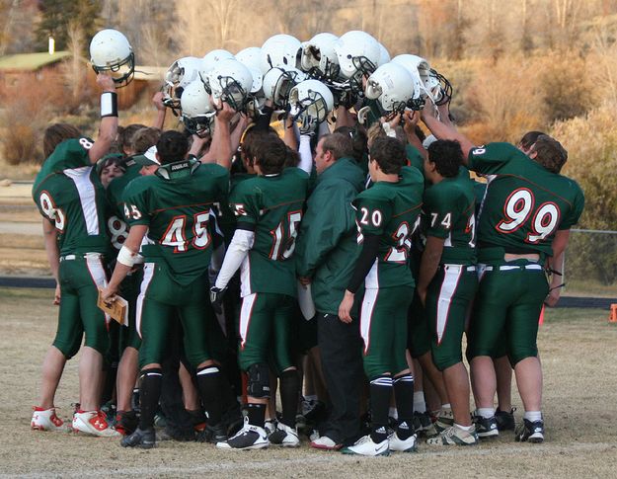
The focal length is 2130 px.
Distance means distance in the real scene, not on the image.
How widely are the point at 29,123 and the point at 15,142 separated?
3.10 meters

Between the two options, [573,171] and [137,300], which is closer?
[137,300]

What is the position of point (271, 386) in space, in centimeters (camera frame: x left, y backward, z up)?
(25, -1457, -101)

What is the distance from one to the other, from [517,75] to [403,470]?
62483mm

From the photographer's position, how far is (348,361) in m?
13.6

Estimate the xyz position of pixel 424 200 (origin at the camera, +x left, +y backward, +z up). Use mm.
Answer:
(-769, -14023, 254)

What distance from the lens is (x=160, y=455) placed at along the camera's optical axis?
1323cm

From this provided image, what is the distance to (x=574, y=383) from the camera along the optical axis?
20562 mm

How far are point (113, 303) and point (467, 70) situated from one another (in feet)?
210

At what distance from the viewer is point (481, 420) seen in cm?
1455

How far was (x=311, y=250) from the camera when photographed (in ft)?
45.5

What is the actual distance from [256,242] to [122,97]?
58589 mm

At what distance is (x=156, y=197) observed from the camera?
13.5 metres

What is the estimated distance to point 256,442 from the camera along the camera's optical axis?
13.6 meters

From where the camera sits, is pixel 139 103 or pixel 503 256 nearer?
pixel 503 256

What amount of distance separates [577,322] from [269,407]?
56.8 ft

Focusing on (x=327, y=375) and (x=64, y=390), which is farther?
(x=64, y=390)

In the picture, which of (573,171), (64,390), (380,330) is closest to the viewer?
(380,330)

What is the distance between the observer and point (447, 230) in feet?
45.8

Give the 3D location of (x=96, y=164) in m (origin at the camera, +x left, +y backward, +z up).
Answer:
(1.51, -15.10, 0.53)

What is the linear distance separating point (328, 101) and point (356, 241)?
127 cm

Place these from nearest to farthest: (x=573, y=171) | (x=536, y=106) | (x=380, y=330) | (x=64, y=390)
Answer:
(x=380, y=330) → (x=64, y=390) → (x=573, y=171) → (x=536, y=106)

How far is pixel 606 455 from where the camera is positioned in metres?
13.5
